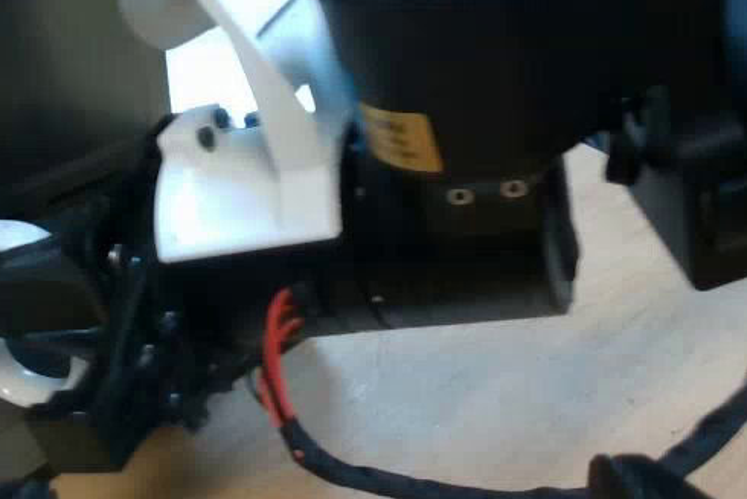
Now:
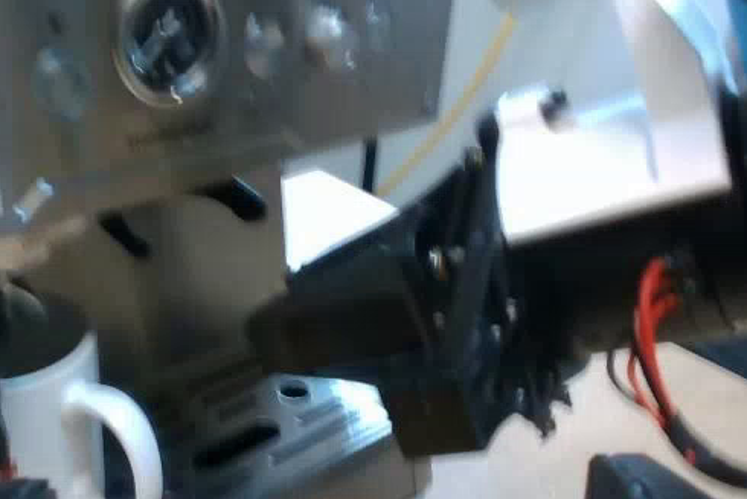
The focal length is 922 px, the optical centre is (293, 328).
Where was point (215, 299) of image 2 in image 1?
[79, 94]
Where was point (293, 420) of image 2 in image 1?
hidden
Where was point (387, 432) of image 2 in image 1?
hidden
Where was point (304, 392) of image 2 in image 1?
hidden
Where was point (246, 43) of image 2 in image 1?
out of view
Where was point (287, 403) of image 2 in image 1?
hidden
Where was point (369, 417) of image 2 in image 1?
hidden
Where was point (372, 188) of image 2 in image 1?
out of view
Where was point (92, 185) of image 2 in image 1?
out of view
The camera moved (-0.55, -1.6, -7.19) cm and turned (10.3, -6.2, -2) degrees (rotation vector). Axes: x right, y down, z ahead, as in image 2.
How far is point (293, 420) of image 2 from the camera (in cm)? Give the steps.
Match in image 1: hidden, so can't triangulate
Depth by eye ≈ 51.7 cm
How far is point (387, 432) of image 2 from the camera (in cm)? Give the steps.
Match in image 1: hidden, so can't triangulate
Depth by eye ≈ 51.3 cm
